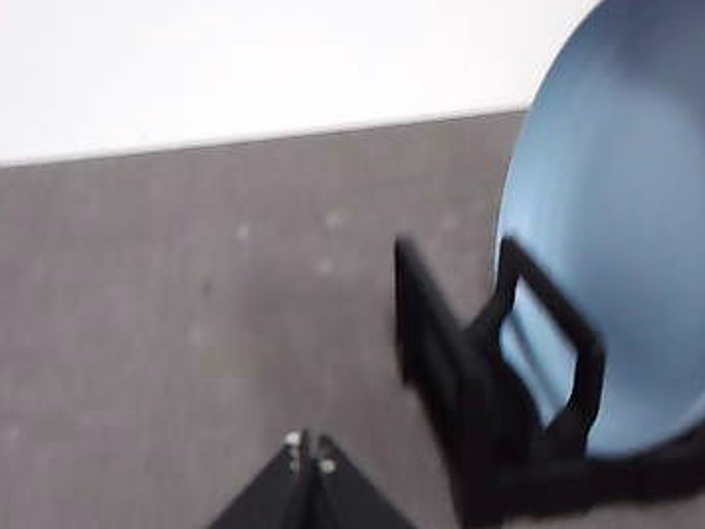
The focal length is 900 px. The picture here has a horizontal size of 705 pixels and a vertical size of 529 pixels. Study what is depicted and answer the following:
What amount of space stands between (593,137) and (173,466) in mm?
247

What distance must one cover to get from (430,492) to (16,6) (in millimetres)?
543

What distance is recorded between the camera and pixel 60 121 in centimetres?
76.0

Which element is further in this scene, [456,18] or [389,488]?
[456,18]

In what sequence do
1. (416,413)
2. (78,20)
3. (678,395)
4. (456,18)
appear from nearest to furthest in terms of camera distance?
(678,395), (416,413), (78,20), (456,18)

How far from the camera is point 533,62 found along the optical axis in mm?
812

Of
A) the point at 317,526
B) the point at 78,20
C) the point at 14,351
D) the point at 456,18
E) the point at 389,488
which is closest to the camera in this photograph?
the point at 317,526

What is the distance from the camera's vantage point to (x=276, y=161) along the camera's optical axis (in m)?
0.736

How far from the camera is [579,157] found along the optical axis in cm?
43.5

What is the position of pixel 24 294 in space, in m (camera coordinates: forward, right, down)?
(0.553, -0.205, 0.019)

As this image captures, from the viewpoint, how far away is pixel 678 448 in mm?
366

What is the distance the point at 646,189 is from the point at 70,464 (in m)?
0.284

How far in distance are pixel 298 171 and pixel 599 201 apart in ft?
1.104

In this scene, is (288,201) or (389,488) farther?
(288,201)

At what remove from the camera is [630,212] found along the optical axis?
1.312ft

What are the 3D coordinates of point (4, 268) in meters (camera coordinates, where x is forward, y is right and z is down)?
(0.588, -0.231, 0.003)

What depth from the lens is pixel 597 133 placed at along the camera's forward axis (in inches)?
16.77

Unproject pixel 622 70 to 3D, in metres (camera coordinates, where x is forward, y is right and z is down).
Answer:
(0.413, 0.121, -0.087)

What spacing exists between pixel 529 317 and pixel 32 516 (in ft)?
0.806

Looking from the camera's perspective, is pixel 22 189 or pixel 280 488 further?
pixel 22 189

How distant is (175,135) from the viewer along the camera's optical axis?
2.571 feet

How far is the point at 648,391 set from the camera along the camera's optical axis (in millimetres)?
360

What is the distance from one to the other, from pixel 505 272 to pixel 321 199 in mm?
255
